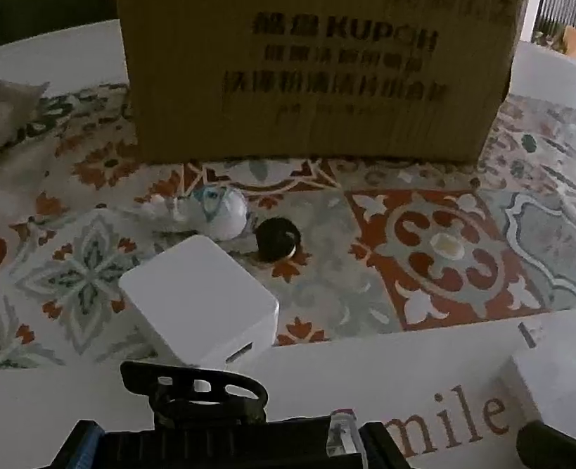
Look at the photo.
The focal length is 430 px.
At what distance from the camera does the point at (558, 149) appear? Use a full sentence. The photo places the point at (558, 149) at a depth of 35.2 centimeters.
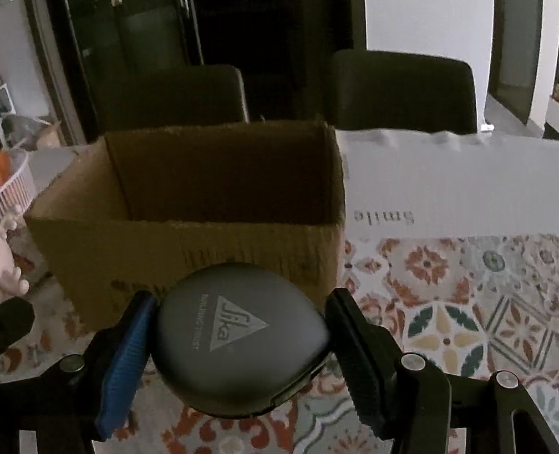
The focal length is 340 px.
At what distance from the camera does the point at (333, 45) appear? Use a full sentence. The photo places the point at (333, 45) at a depth of 140.5 centimeters.
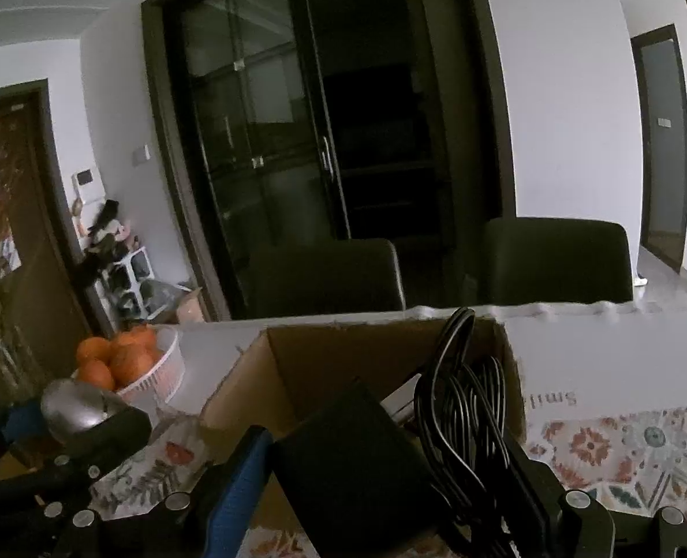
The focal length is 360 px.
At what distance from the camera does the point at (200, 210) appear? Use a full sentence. The photo places the point at (200, 210) at a depth of 174.0 centimeters.
